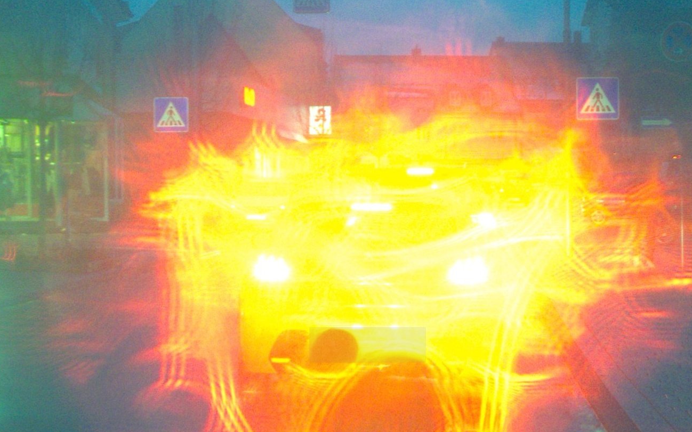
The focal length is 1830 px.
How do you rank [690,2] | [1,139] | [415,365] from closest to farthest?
[415,365]
[690,2]
[1,139]

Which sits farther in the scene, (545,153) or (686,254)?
(545,153)

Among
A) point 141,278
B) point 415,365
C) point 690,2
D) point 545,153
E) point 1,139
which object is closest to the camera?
point 415,365

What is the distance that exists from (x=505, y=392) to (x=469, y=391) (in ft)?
0.85

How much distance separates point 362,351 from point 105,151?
94.9 ft

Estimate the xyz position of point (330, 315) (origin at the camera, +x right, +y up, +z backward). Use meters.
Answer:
(-0.10, -0.60, -11.17)

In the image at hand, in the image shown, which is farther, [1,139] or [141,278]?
[1,139]

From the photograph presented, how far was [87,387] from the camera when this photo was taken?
13023 millimetres

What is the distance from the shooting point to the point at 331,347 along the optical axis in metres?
11.1

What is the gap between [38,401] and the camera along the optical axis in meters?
12.3

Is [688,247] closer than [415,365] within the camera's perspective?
No

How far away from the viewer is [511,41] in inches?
1283

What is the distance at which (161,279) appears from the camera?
39658mm

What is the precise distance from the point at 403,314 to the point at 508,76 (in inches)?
865

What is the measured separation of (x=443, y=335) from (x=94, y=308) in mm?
28917

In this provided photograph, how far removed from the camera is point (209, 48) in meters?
39.5

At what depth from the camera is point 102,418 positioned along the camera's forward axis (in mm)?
11187

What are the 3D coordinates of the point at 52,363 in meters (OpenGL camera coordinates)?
(-2.40, -1.20, -14.91)

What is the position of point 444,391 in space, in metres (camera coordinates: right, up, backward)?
(0.59, -1.06, -11.07)

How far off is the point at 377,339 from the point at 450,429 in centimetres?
70

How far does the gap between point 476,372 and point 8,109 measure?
3506 cm

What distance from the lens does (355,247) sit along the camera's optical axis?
11.1 meters

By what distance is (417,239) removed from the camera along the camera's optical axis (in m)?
11.3
